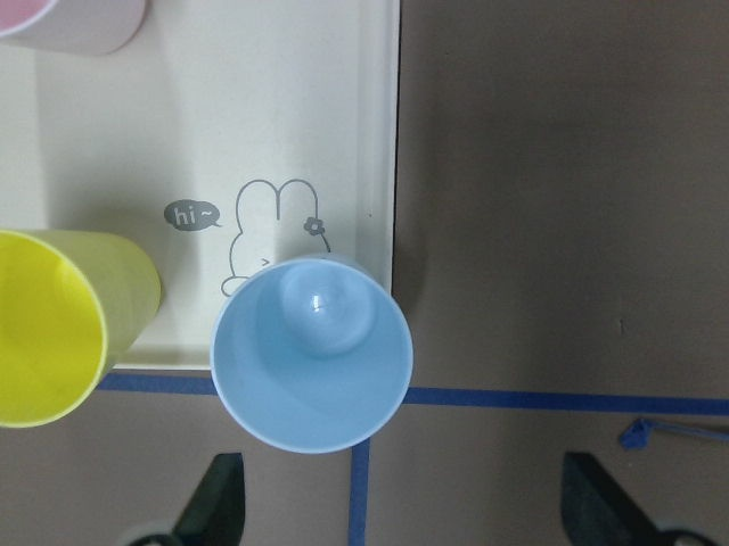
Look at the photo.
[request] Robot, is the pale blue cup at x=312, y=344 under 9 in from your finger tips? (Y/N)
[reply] Y
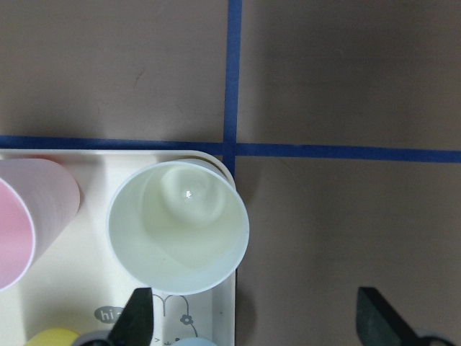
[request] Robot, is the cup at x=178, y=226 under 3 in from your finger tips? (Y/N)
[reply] N
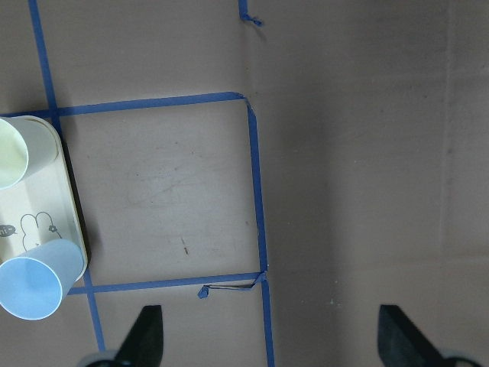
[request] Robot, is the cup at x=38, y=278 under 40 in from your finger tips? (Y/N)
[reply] Y
